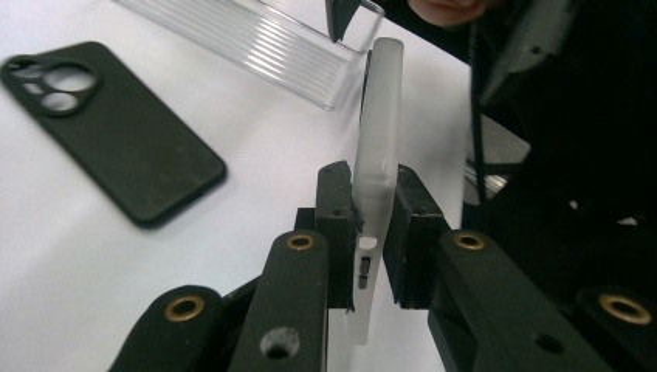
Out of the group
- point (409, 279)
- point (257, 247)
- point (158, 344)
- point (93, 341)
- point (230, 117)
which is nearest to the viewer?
point (158, 344)

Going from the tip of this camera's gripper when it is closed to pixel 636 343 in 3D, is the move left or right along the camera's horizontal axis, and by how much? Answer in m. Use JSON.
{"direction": "right", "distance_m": 0.036}

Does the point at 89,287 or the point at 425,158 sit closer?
the point at 89,287

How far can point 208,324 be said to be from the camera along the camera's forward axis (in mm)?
52

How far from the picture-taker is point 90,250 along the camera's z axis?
0.673 feet

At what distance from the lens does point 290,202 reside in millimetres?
273

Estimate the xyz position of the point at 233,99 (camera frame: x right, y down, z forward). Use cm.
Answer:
(-8.7, -7.9, 30.7)

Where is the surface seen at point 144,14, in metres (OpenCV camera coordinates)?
(-0.177, -0.166, 0.322)

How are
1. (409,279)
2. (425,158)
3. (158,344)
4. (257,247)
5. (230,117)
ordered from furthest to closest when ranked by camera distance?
(425,158) > (230,117) > (257,247) > (409,279) > (158,344)

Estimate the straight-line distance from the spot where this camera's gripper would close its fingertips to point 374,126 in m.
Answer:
0.03

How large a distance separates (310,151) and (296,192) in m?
0.05

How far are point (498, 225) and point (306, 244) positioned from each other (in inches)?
12.83

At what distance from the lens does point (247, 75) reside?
329 millimetres

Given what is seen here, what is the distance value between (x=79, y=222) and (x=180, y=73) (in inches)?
6.11

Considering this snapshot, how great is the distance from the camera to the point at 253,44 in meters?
0.35

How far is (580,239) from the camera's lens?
33.1 cm

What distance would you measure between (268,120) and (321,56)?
123 mm

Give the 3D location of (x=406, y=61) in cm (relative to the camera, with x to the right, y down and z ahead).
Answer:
(10.4, -16.6, 44.6)

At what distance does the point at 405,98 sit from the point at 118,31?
0.987 feet

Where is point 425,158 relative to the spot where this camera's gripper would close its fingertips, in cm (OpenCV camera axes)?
(9.3, -3.1, 24.7)

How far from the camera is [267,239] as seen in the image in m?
0.25

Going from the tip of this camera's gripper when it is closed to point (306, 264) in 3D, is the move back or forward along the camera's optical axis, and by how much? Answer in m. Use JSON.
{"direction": "back", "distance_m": 0.046}

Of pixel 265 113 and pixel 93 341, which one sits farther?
pixel 265 113

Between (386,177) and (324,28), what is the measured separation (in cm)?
38.5

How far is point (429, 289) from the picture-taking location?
0.08 metres

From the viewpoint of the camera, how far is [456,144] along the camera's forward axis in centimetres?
39.1

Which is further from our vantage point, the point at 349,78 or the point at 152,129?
the point at 349,78
